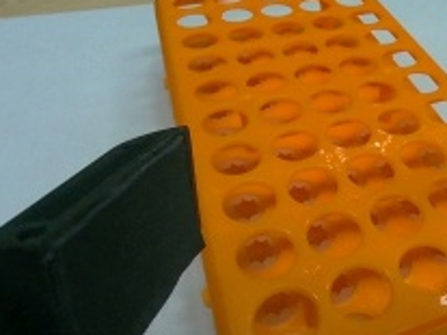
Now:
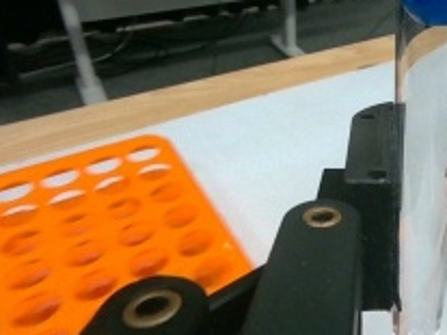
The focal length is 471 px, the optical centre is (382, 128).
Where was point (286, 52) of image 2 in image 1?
out of view
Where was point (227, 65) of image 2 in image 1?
out of view
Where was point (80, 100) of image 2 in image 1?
hidden
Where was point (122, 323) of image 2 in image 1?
on the gripper
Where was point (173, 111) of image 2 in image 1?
out of view
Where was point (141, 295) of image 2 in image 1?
on the gripper
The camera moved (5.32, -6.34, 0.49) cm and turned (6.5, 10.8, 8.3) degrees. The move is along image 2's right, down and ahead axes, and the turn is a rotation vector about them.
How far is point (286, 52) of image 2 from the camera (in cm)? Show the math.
Same point in image 1: out of view, so can't triangulate
Depth by eye ~ 193.7 cm
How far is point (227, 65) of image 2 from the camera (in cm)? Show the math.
Same point in image 1: out of view, so can't triangulate
Depth by eye ~ 183.3 cm
